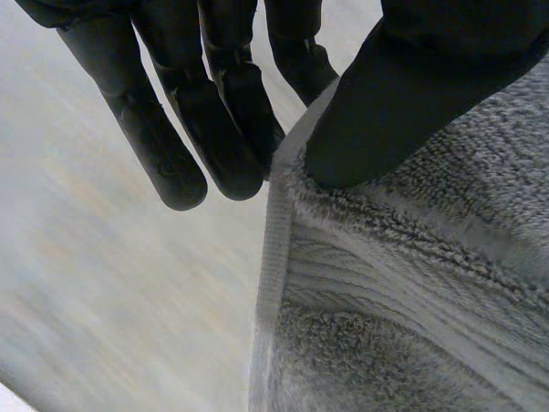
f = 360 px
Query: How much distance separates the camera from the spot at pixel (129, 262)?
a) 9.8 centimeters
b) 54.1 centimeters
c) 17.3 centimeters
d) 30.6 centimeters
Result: b)
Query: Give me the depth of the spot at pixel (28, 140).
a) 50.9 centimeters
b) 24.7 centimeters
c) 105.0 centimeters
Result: a)
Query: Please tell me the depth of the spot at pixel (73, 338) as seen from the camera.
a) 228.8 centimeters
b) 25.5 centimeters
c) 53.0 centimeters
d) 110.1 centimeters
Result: c)
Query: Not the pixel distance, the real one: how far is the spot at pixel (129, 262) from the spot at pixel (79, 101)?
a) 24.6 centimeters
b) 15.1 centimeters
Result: a)
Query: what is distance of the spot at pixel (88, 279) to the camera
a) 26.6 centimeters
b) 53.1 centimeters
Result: b)
